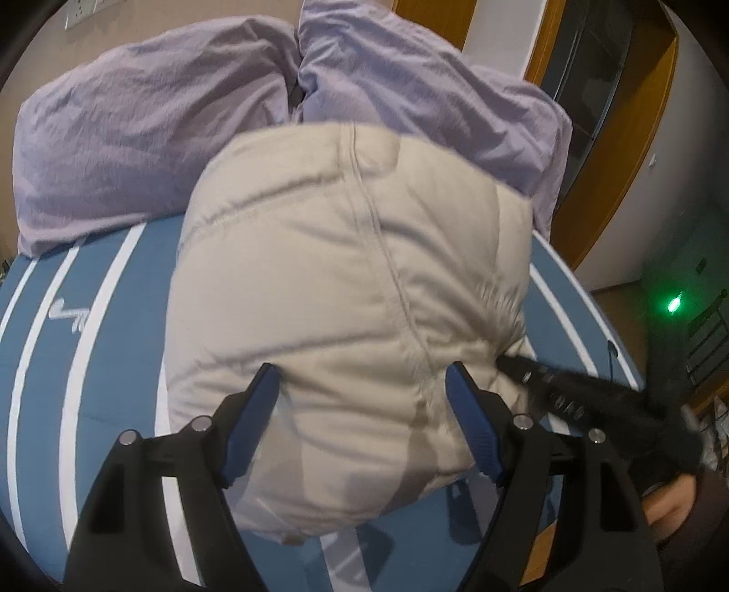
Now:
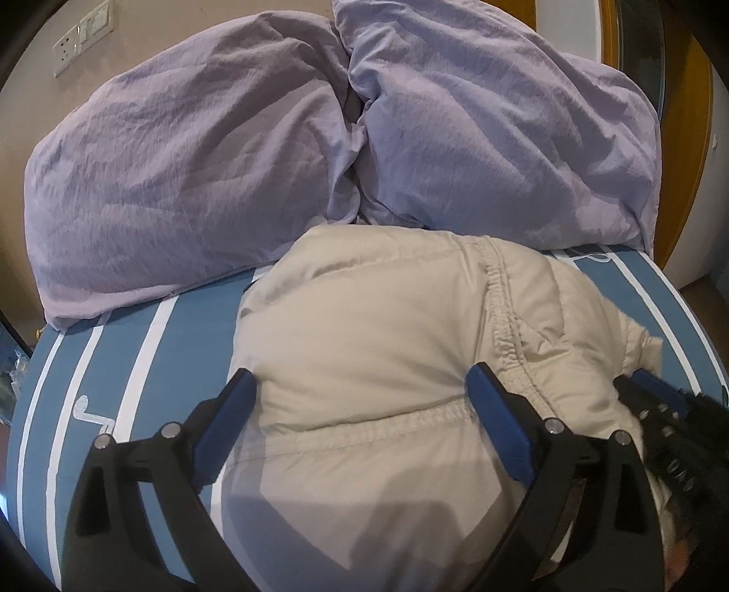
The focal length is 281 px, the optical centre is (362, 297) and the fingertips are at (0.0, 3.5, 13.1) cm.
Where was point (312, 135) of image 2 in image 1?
[264, 113]
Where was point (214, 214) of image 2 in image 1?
[188, 160]
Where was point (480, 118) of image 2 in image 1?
[383, 111]
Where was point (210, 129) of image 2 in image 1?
[196, 100]
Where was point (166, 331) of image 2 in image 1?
[136, 247]
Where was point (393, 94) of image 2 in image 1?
[324, 91]
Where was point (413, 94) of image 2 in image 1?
[337, 92]
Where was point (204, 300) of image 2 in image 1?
[167, 227]
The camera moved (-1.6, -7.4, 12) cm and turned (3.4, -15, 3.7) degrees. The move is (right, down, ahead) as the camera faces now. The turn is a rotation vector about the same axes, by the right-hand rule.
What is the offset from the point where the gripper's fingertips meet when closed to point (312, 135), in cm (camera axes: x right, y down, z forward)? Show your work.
Same point in image 1: (264, 113)
Lens distortion: too large to triangulate
Estimated depth ≈ 26.5 cm
Right of the camera ≈ -5.4 cm
Down from the camera ≈ -17.6 cm
Offset = (right, down, depth) - fingertips = (-5.4, -17.6, 26.5) - (0.0, 3.5, 13.1) = (-5.4, -21.1, 13.4) cm
Would closing now pinch that exact spot? no
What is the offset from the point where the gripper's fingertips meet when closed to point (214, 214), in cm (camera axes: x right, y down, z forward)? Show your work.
Same point in image 1: (188, 160)
Lens distortion: too large to triangulate
Estimated depth ≈ 25.3 cm
Right of the camera ≈ -15.4 cm
Down from the camera ≈ -8.6 cm
Offset = (right, down, depth) - fingertips = (-15.4, -8.6, 25.3) - (0.0, 3.5, 13.1) = (-15.4, -12.1, 12.2) cm
Would closing now pinch that exact spot? no
